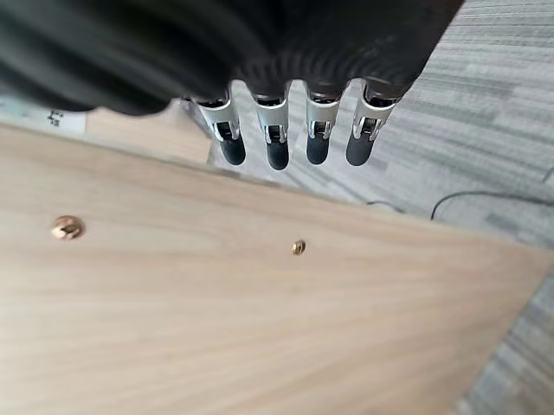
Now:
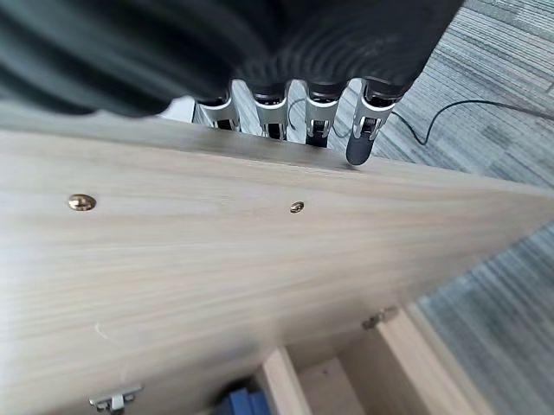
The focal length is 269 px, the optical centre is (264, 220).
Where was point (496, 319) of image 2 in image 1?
out of view
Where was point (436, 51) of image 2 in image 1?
[422, 148]
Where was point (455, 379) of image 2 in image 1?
out of view
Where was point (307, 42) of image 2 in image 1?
on the gripper
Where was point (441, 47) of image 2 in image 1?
[425, 145]
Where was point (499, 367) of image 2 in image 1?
out of view
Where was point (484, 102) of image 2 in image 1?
[483, 191]
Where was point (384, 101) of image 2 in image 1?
on the gripper
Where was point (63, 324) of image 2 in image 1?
out of view
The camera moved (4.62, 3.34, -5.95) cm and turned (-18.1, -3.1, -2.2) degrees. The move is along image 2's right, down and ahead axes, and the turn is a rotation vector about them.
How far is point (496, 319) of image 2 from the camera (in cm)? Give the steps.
Same point in image 1: out of view, so can't triangulate
Depth ≈ 59.7 cm
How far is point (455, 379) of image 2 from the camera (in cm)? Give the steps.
Same point in image 1: out of view, so can't triangulate
Depth ≈ 61.9 cm
